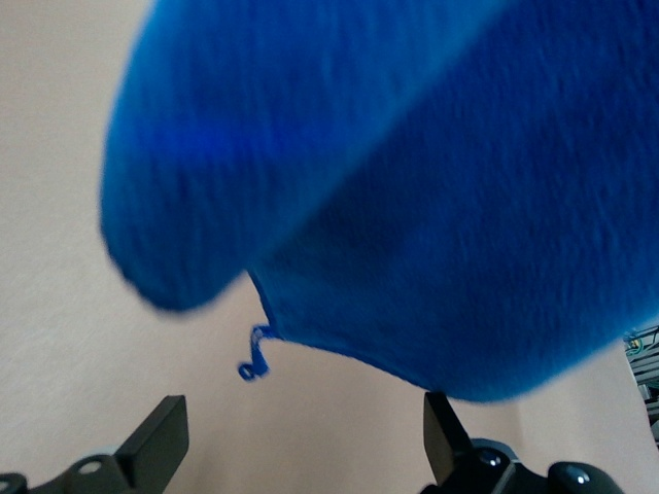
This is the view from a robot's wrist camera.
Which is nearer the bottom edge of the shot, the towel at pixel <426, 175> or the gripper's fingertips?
The gripper's fingertips.
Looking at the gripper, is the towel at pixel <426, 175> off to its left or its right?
Right.
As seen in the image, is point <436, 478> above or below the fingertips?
Below.
